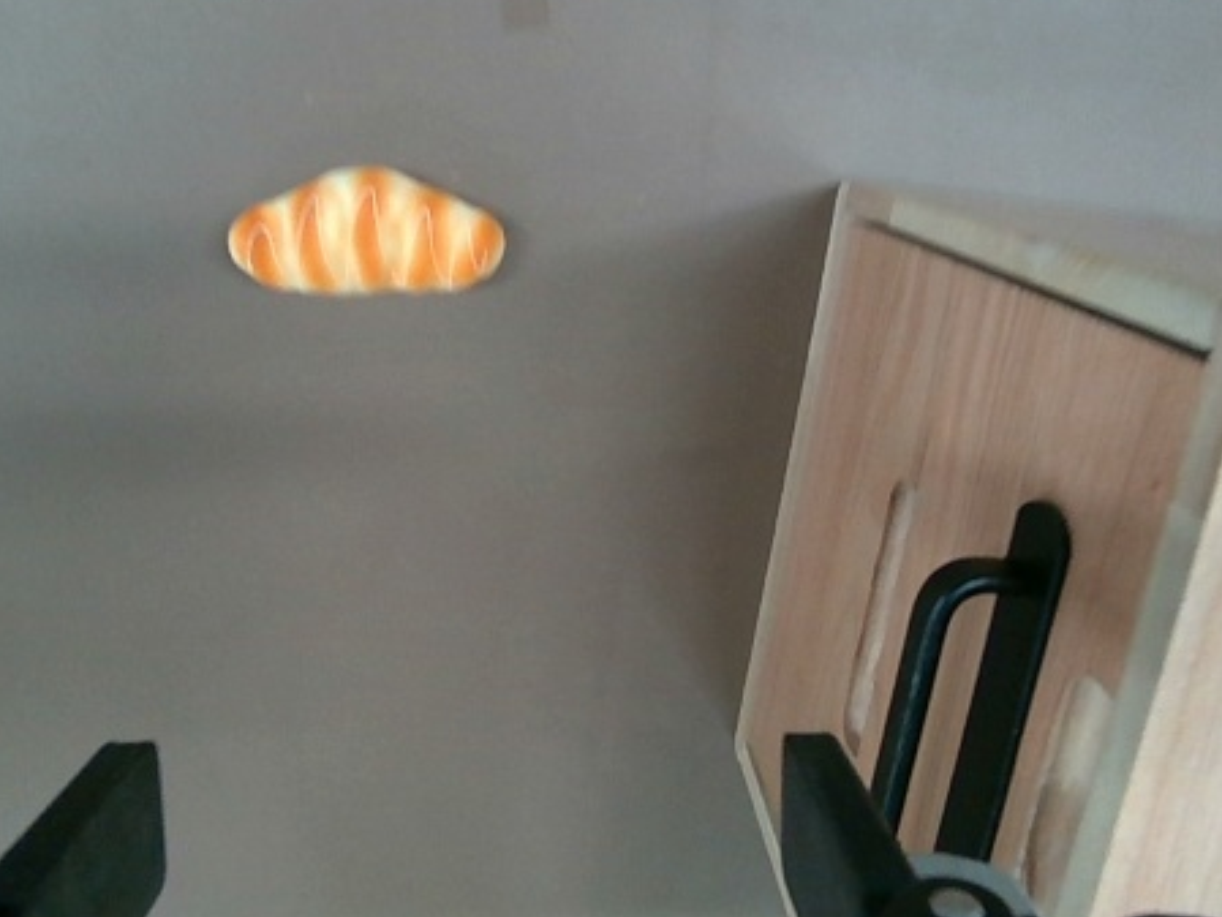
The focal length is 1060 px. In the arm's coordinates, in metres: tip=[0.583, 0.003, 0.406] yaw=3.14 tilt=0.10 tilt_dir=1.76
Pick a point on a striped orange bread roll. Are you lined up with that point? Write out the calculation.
Striped orange bread roll: pixel (368, 232)
Going straight down, the gripper lands at: (500, 263)
Error right in the image ≈ -0.063 m
Error up in the image ≈ 0.022 m
Image right, in the arm's axes = (cos(yaw), sin(yaw)) = (cos(3.14), sin(3.14)) = (-1.000, 0.002)
Image up, in the arm's axes = (-sin(yaw), cos(yaw)) = (-0.002, -1.000)
Move = error right × image right + error up × image up = -0.063 × (-1.000, 0.002) + 0.022 × (-0.002, -1.000) = (0.063, -0.022) m
Goal = tip + move = (0.583, 0.003) + (0.063, -0.022) = (0.646, -0.019) m
Distance to move = √(0.063² + (-0.022)²) = 0.067 m
Lined up (within 0.02 m)? 0.067 ≥ 0.02, so no
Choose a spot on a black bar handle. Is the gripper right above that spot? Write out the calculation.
Black bar handle: pixel (1008, 687)
Going straight down, the gripper lands at: (500, 263)
Error right in the image ≈ 0.158 m
Error up in the image ≈ -0.091 m
Image right, in the arm's axes = (cos(yaw), sin(yaw)) = (cos(3.14), sin(3.14)) = (-1.000, 0.002)
Image up, in the arm's axes = (-sin(yaw), cos(yaw)) = (-0.002, -1.000)
Move = error right × image right + error up × image up = 0.158 × (-1.000, 0.002) + (-0.091) × (-0.002, -1.000) = (-0.158, 0.091) m
Goal = tip + move = (0.583, 0.003) + (-0.158, 0.091) = (0.425, 0.094) m
Distance to move = √((-0.158)² + 0.091²) = 0.182 m
Lined up (within 0.02 m)? 0.182 ≥ 0.02, so no
